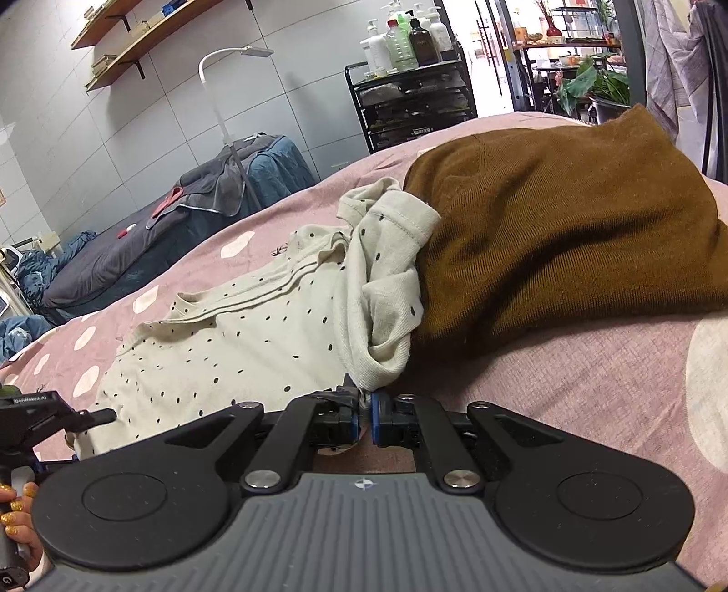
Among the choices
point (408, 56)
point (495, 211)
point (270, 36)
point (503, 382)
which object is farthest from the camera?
point (270, 36)

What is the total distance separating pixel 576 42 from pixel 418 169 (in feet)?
13.991

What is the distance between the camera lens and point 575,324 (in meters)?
0.123

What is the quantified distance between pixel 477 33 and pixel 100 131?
4.240 meters

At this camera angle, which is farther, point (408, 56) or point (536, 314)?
point (408, 56)

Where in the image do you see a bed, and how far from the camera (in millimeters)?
(568, 387), 114 millimeters

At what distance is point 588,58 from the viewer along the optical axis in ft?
5.261

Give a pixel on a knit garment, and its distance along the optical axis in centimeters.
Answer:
[568,237], 12.8 centimeters

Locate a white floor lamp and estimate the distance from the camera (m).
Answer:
(257, 52), 0.995 m

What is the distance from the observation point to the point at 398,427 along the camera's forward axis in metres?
0.087

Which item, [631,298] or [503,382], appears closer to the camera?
[631,298]

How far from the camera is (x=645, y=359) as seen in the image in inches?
3.80

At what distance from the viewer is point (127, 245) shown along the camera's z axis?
0.977m

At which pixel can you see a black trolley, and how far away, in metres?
(409,100), 0.854 metres

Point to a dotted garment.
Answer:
(237, 337)

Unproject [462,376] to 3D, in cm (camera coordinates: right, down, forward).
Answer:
(4.5, 3.8, 15.4)

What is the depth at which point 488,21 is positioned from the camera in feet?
9.827

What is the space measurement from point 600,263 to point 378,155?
0.401 meters

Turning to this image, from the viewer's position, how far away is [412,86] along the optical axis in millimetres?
821

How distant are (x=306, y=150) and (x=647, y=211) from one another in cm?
151.7

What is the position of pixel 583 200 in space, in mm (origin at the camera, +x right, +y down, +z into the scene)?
(109, -49, 140)

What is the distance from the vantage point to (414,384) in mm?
162
